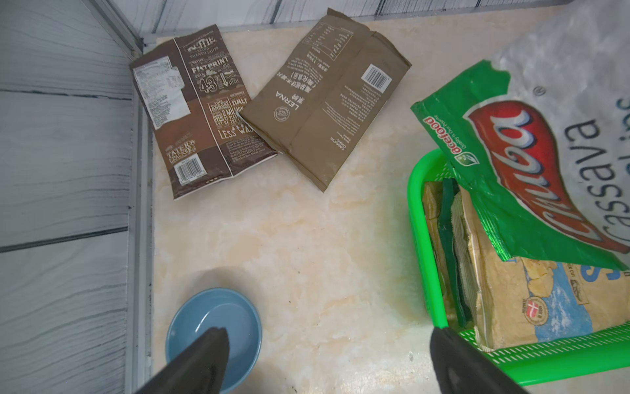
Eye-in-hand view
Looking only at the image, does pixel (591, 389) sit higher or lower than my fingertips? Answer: Lower.
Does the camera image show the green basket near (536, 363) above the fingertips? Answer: No.
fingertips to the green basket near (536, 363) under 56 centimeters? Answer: Yes.
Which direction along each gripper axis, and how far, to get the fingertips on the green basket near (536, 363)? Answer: Right: 24.0 centimeters, down: 16.8 centimeters and forward: 8.2 centimeters.
